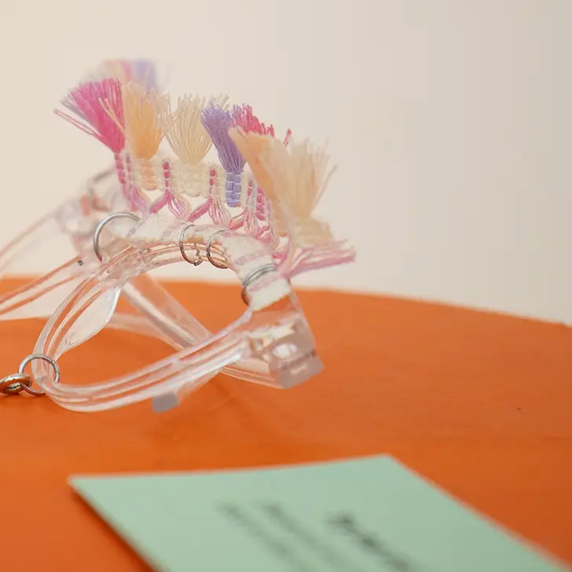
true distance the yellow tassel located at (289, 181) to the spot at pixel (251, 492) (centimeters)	10.6
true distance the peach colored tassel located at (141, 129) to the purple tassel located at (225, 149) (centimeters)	5.0
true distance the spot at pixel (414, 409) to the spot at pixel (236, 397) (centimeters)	6.5
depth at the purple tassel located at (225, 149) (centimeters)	51.5
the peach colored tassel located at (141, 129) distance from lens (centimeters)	55.3
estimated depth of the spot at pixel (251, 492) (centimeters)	43.3
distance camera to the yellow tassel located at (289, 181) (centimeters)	47.4
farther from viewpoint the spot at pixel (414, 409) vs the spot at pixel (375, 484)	spot at pixel (414, 409)
